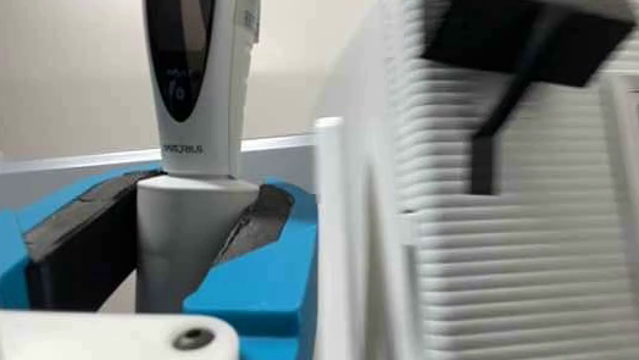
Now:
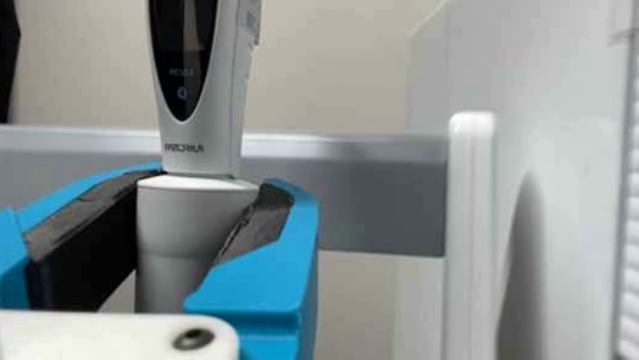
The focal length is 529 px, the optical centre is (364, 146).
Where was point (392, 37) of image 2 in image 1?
[305, 128]
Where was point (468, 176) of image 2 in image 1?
[326, 148]
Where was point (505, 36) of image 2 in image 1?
[352, 82]
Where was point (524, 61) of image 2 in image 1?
[360, 92]
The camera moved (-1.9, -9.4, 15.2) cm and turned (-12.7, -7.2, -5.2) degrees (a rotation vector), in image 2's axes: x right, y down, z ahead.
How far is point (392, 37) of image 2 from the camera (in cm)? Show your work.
Same point in image 1: (305, 128)
Lens distortion: small
Without the rotation = (305, 128) rotated by (12.7, 7.2, 5.2) degrees = (378, 6)
Parallax in y = 6 - 37 = -31 px
Pixels from centre = 6 - 146 = -140 px
Depth = (focal length * move down - pixels from centre * move ahead) / parallax = (529 * (-9.4) - (-140) * 15.2) / (-31) = (-4972.6 - (-2128)) / (-31) = -2844.6 / (-31) = 91.8 cm
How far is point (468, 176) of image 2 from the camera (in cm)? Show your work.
Same point in image 1: (326, 148)
Lens distortion: small
Without the rotation = (326, 148) rotated by (12.7, 7.2, 5.2) degrees = (398, 28)
Parallax in y = 28 - 176 = -148 px
Pixels from centre = 28 - 146 = -118 px
Depth = (focal length * move down - pixels from centre * move ahead) / parallax = (529 * (-9.4) - (-118) * 15.2) / (-148) = (-4972.6 - (-1793.6)) / (-148) = -3179 / (-148) = 21.5 cm
